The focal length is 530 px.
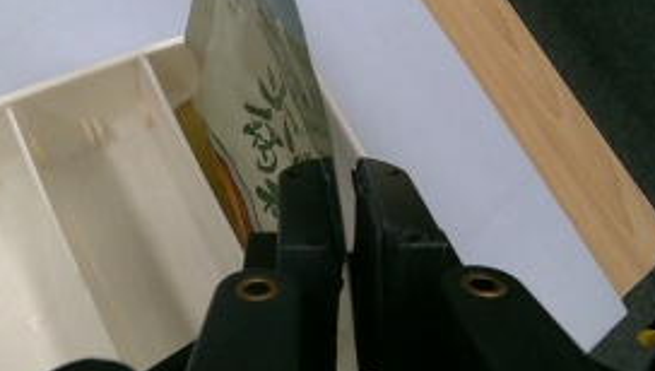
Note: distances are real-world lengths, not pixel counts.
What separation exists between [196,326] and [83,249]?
0.058 meters

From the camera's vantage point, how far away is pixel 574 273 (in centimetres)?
29.6

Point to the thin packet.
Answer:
[251, 83]

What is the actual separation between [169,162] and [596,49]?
4.289 feet

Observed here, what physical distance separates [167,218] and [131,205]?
0.65 inches

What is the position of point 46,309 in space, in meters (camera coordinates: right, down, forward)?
(-0.113, 0.050, 0.205)

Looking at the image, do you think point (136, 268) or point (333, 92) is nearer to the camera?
point (136, 268)

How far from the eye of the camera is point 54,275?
208mm

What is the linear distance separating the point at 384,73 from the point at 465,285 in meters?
0.228

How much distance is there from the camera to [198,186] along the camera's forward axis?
228mm

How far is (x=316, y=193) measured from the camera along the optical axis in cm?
9.3

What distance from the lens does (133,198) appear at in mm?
226

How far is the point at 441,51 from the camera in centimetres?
30.1

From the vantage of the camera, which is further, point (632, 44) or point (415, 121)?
point (632, 44)

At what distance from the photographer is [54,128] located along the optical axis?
0.202m

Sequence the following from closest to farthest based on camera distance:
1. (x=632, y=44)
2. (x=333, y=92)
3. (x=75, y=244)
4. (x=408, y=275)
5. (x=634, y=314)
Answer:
(x=408, y=275), (x=75, y=244), (x=333, y=92), (x=634, y=314), (x=632, y=44)

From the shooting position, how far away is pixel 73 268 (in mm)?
211

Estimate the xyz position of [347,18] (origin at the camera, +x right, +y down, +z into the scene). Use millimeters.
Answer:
(11, -92, 287)
